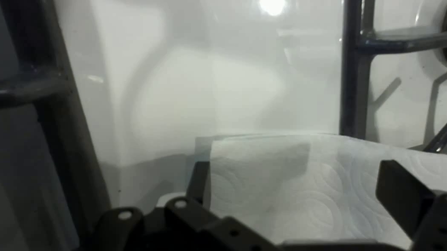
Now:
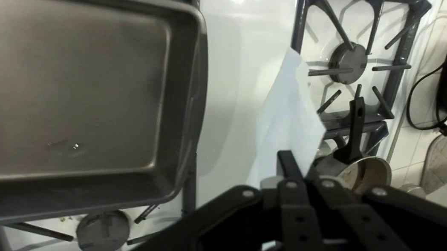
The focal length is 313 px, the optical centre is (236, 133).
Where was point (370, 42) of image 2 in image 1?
out of view
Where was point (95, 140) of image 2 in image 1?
out of view
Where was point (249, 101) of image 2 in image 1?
[255, 133]
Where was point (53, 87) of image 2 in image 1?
out of view
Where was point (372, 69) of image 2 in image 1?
out of view
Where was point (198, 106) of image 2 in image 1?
out of view
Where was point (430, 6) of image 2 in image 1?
out of view
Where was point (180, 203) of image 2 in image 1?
out of view
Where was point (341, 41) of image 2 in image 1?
out of view
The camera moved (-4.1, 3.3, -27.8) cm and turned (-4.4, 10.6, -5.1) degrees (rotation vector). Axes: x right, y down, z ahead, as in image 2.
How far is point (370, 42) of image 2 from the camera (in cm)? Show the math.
Same point in image 1: out of view, so can't triangulate
Estimated depth: about 48.3 cm
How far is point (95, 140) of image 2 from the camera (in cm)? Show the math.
Same point in image 1: out of view, so can't triangulate
Estimated depth: about 34.1 cm
